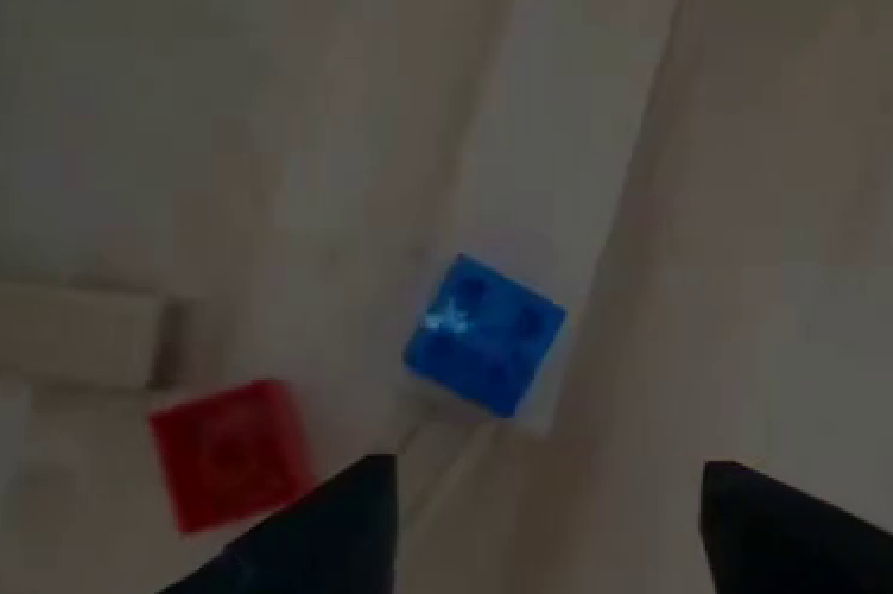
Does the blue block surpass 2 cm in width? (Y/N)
Y
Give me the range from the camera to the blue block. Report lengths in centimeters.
19.5 cm
